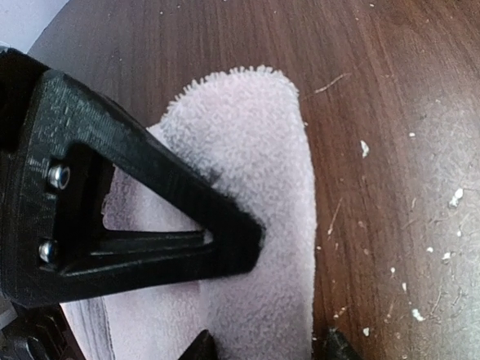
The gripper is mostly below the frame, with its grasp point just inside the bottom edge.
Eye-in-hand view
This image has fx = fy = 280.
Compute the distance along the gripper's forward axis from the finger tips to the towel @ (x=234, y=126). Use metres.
0.05

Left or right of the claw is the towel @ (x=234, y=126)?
left

